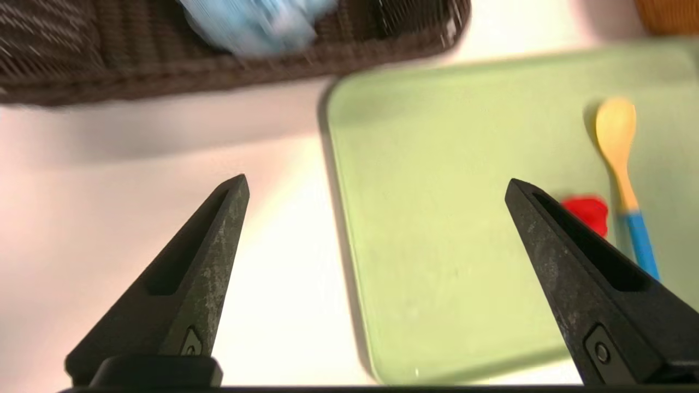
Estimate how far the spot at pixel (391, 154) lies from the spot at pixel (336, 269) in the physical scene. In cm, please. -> 10.8cm.
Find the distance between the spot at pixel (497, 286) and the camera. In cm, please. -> 30.2cm.
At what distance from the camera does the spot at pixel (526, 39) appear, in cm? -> 33.3cm.
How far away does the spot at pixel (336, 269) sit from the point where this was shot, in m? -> 0.290m.
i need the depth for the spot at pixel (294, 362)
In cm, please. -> 27.9cm.
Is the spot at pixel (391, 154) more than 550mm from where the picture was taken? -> No.
